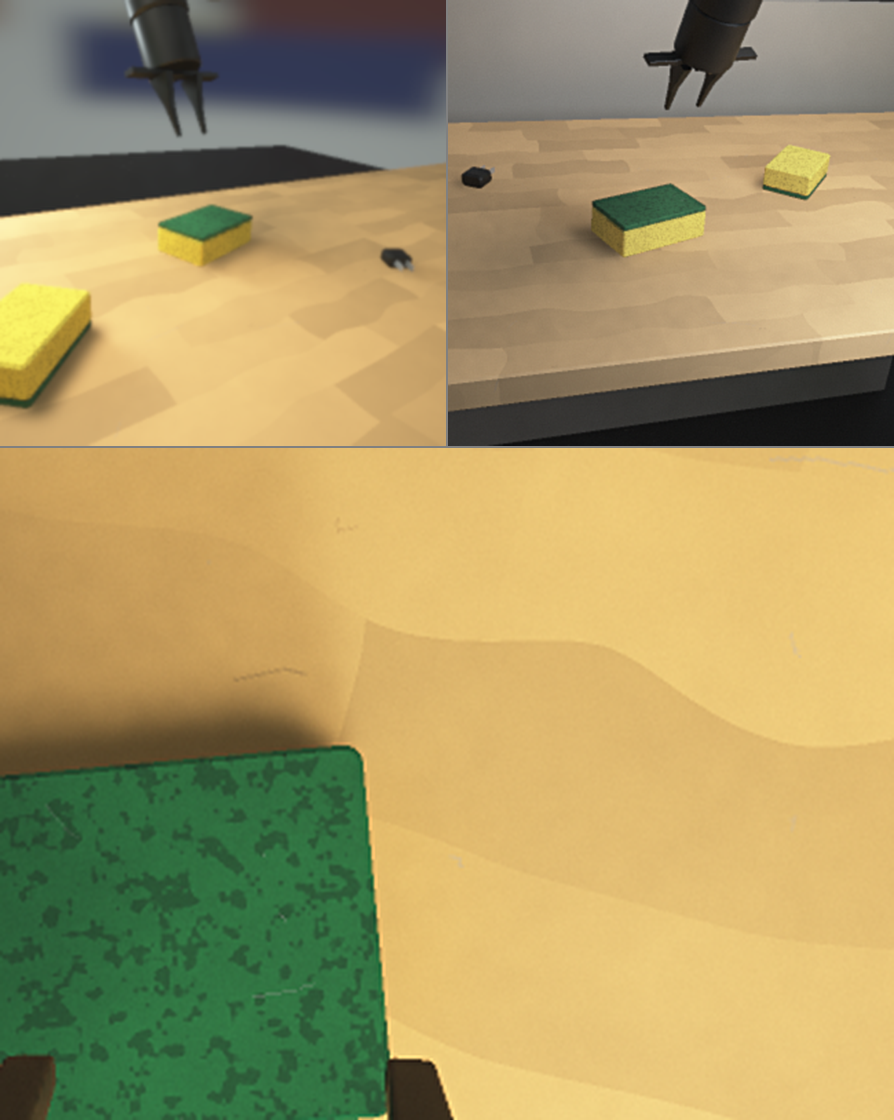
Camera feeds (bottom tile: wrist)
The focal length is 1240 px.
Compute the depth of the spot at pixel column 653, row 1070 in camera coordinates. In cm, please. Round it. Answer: I'd say 27 cm.
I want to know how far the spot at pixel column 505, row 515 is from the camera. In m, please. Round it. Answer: Its depth is about 0.27 m.
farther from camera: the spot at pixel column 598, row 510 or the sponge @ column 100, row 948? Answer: It's the spot at pixel column 598, row 510.
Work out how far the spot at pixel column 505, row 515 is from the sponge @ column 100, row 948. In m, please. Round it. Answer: approx 0.12 m
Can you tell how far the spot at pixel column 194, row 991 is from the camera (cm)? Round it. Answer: 22 cm, roughly.
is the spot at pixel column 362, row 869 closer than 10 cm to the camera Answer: no
